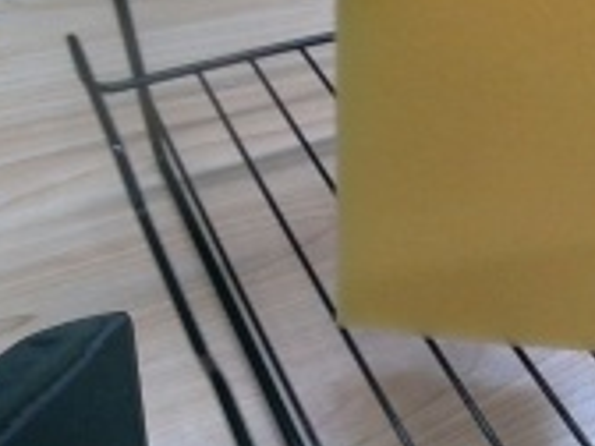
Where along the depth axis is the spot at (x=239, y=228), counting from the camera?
Somewhere near 26 centimetres.
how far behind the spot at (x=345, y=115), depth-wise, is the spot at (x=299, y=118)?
Close to 16 centimetres.
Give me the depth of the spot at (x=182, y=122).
30 centimetres, roughly.
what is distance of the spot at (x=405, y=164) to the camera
It's roughly 14 centimetres from the lens.
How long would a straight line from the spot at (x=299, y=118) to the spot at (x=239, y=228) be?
I'd say 6 centimetres.
